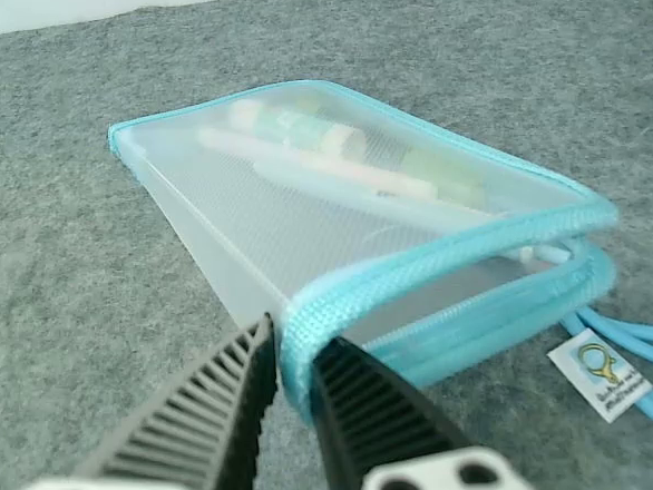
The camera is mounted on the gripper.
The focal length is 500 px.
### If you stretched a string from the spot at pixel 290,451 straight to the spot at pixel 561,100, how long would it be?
They're about 21.7 cm apart.

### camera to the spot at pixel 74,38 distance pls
33.9 cm, roughly.

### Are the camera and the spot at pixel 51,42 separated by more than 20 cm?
yes

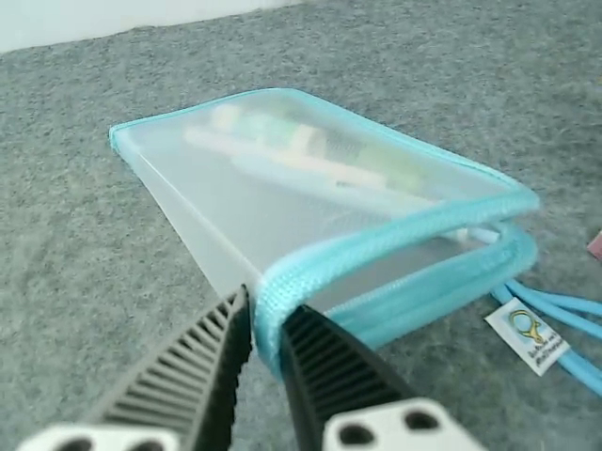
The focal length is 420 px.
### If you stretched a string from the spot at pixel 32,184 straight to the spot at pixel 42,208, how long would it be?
They're about 2.3 cm apart.

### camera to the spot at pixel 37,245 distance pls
23.4 cm, roughly.

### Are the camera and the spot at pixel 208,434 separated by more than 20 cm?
no

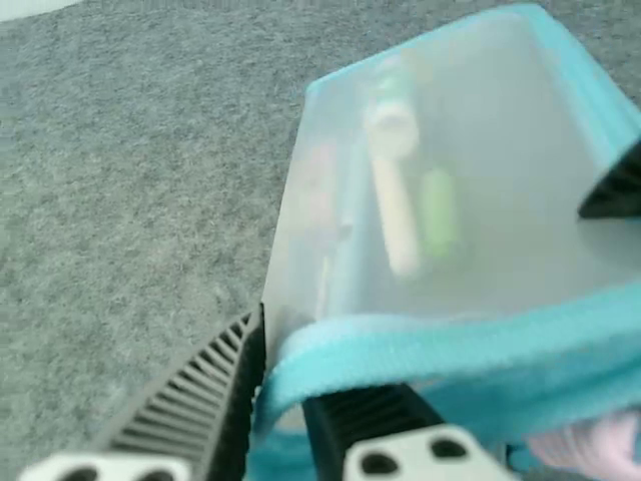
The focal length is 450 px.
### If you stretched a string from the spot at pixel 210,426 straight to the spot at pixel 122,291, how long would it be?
They're about 14.5 cm apart.

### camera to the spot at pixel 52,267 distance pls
21.9 cm, roughly.

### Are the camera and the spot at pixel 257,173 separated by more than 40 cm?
no

